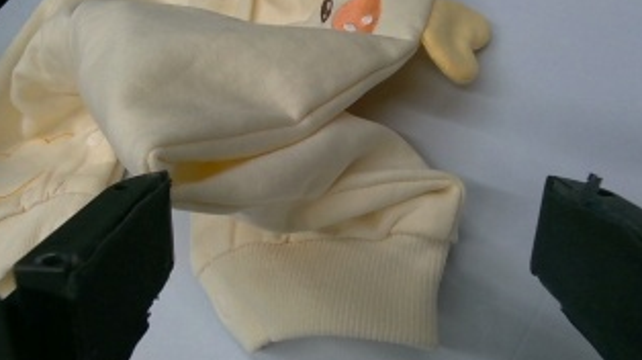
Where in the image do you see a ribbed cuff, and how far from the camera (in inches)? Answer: x=336, y=293, 5.7 inches
